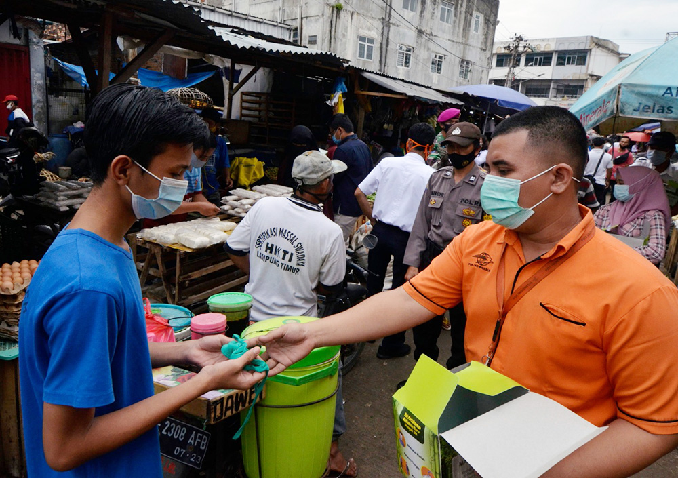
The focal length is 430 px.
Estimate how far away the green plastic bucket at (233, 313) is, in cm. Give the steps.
Endpoints: (206, 302), (252, 302)
Real span: about 28.3 cm
Span in pixels = 252 - 206 = 46 px
Depth = focal length * real span / span in pixels = 430 * 28.3 / 46 = 264.5 cm
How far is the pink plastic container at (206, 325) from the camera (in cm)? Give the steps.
Endpoints: (190, 328), (226, 321)
Real span: about 20.0 cm
Span in pixels = sqrt((226 - 190)^2 + (328 - 321)^2) = 37 px
Depth = focal length * real span / span in pixels = 430 * 20.0 / 37 = 232.4 cm
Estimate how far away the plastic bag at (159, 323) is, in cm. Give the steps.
Endpoints: (146, 297), (151, 342)
Real span: about 24.0 cm
Span in pixels = sqrt((151 - 146)^2 + (342 - 297)^2) = 45 px
Depth = focal length * real span / span in pixels = 430 * 24.0 / 45 = 229.3 cm
